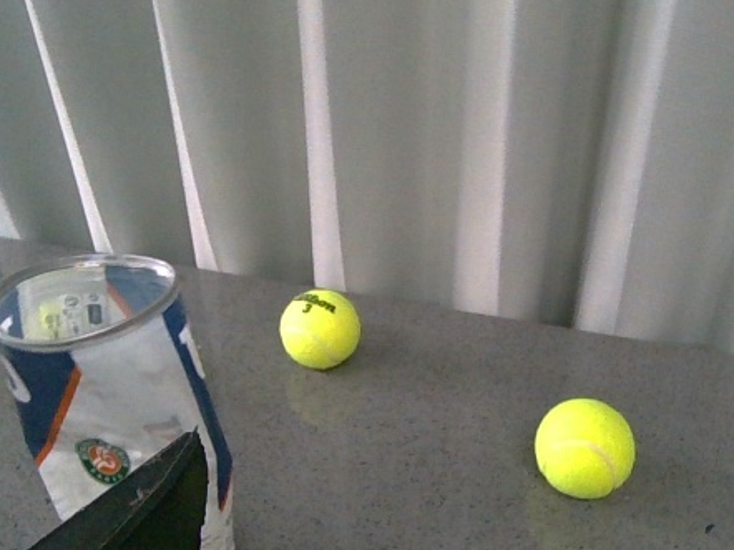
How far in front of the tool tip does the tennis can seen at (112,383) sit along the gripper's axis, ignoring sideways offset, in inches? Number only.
5.5
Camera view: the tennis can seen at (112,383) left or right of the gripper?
left
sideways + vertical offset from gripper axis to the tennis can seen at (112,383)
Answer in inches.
5.2 to the left / 3.6 down
